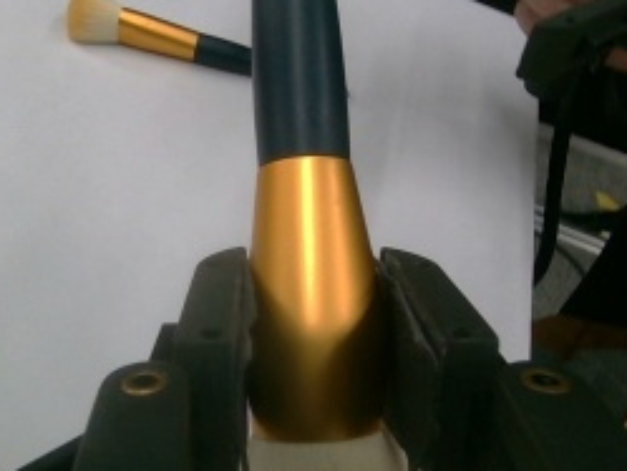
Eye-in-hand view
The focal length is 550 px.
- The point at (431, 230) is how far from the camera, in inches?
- about 12.1 inches
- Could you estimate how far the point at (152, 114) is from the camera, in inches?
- about 11.7 inches
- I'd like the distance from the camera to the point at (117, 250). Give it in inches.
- about 9.4 inches
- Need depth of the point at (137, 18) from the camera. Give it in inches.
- about 12.3 inches
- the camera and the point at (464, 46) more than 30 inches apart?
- no
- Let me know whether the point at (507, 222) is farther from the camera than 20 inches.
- no
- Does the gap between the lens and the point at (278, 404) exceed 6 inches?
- no
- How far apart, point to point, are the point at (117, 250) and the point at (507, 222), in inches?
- about 8.7 inches
